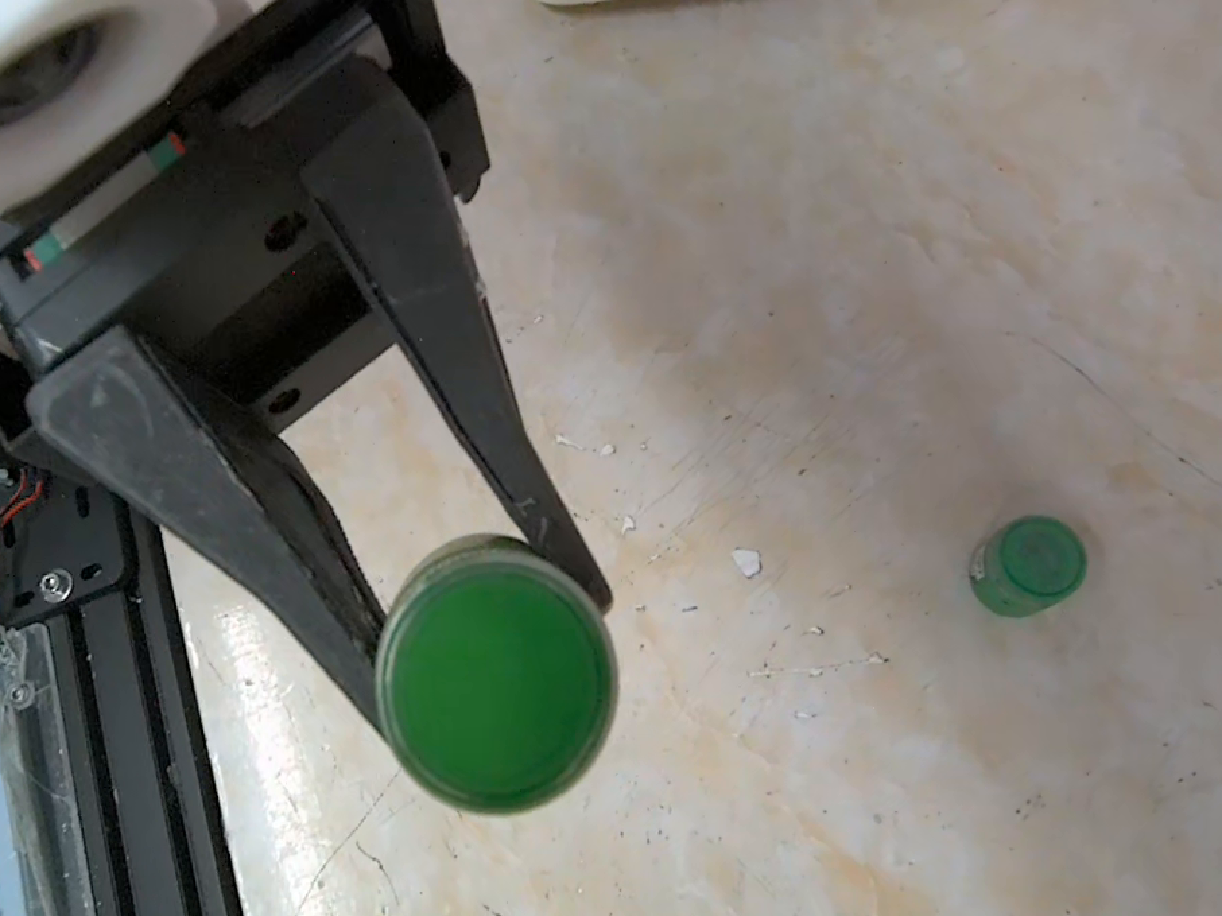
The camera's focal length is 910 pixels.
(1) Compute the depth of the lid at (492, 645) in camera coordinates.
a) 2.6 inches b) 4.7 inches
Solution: b
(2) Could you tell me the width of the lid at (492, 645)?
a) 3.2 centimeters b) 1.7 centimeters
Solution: a
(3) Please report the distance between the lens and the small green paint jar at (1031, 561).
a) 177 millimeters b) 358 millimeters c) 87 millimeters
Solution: b
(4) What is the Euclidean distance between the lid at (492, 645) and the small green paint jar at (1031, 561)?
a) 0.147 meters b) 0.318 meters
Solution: b
